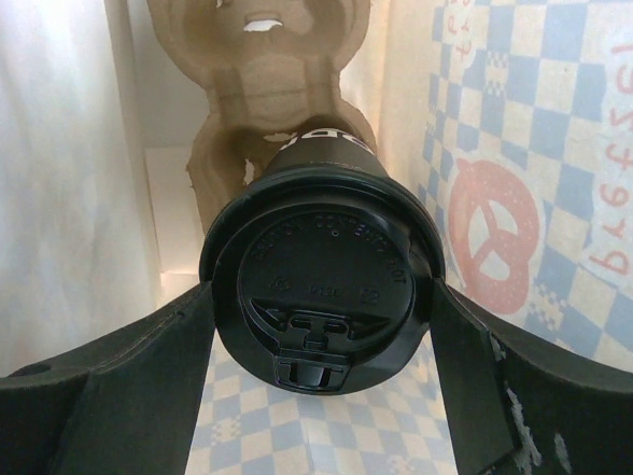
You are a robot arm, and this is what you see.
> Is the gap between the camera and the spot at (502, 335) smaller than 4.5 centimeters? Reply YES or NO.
NO
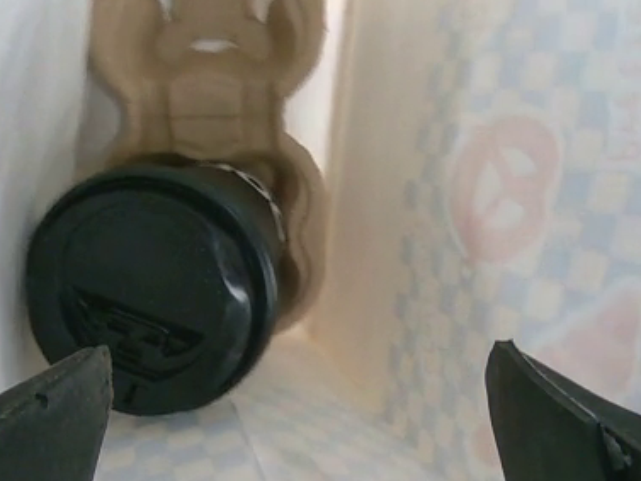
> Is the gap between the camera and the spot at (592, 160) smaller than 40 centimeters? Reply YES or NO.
YES
